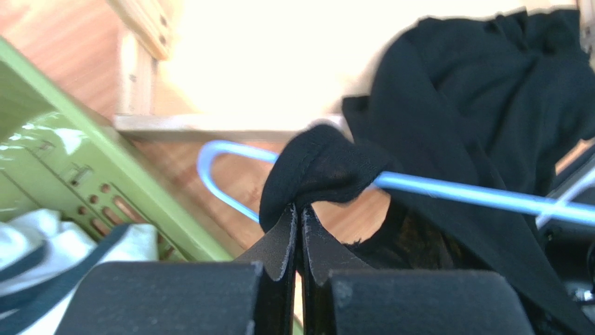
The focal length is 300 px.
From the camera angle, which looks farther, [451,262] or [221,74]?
[221,74]

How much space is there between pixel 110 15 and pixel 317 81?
261 millimetres

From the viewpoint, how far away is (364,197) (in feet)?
1.158

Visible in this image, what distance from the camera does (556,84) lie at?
1.027 feet

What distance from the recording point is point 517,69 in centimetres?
32.0

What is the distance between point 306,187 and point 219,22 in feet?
1.007

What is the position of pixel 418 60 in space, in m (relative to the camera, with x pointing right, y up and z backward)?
(0.123, 0.116, -0.316)

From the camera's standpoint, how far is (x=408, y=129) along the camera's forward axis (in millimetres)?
288

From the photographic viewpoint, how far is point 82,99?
343 mm

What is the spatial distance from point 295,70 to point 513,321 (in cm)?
35.7

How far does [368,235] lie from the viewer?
0.349 m

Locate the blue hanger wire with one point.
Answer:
[454,197]

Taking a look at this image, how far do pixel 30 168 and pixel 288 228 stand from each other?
345 mm

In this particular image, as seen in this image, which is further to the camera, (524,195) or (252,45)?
(252,45)

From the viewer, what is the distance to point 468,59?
32.6 cm

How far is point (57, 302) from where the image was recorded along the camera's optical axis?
22.5 centimetres

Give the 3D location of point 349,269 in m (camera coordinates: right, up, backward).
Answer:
(0.012, -0.025, -0.076)

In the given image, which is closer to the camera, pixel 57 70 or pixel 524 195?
pixel 524 195
